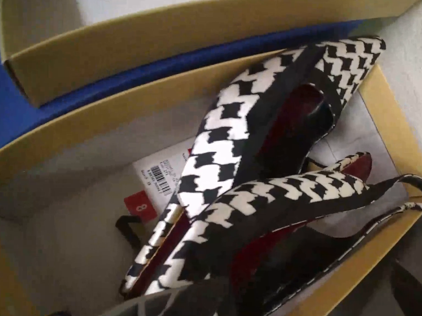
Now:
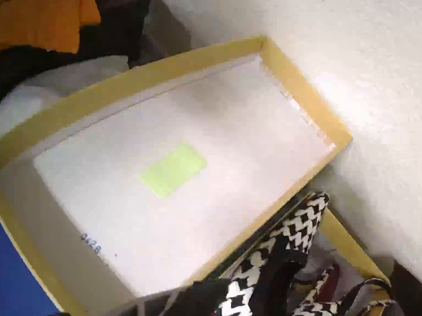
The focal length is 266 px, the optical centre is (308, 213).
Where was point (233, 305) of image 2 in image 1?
[224, 115]
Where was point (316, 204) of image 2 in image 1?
[368, 43]
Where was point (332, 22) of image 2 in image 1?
out of view
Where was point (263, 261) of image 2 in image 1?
[282, 67]
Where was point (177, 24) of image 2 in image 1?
out of view
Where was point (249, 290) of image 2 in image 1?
[252, 97]
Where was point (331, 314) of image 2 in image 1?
[354, 191]
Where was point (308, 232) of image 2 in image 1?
[352, 70]
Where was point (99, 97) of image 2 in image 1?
out of view
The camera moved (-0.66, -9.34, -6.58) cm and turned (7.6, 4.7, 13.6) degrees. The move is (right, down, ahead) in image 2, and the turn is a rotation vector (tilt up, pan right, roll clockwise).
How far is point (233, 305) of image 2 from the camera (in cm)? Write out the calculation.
Same point in image 1: (224, 115)
Lens distortion: small
Corrected for the turn = (224, 115) rotated by (-7.6, -4.7, -13.6) degrees = (186, 175)
Parallax in y = 175 - 305 = -130 px
Pixels from centre = 175 - 213 = -38 px
Depth = (focal length * move down - pixels from centre * move ahead) / parallax = (266 * (-9.34) - (-38) * (-6.58)) / (-130) = (-2484.44 - 250.04) / (-130) = -2734.48 / (-130) = 21.0 cm
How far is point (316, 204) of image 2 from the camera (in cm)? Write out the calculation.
Same point in image 1: (368, 43)
Lens distortion: too large to triangulate
Depth by eye: about 26.2 cm
